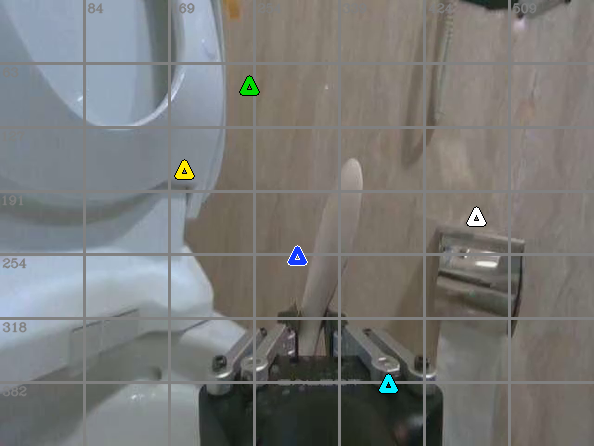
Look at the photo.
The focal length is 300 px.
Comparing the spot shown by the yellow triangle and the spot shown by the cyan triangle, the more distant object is the spot shown by the yellow triangle.
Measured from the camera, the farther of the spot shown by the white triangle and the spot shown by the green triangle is the spot shown by the green triangle.
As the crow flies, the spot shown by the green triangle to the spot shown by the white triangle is 594mm.
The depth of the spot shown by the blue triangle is 763mm.
